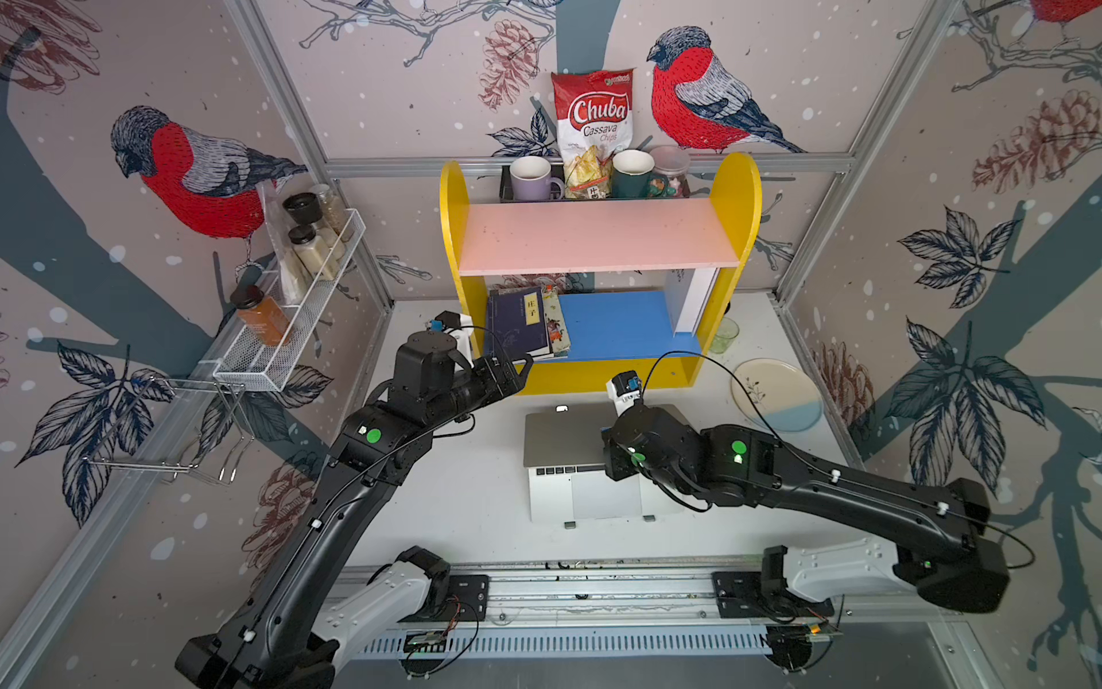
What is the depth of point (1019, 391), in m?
0.631
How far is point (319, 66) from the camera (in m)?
0.795
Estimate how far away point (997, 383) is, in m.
0.664
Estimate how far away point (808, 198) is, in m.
1.051
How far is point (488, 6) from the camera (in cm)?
75.5
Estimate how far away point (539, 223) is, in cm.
80.6
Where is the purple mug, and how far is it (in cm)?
(532, 181), 82.6 cm
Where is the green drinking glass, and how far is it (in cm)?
(726, 331), 110.5 cm
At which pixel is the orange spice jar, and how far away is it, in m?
(259, 310), 0.664 m
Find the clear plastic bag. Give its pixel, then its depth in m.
(292, 283), 0.713 m
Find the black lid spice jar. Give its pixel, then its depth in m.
(301, 208), 0.782 m
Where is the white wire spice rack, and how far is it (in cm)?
(201, 425), 66.2 cm
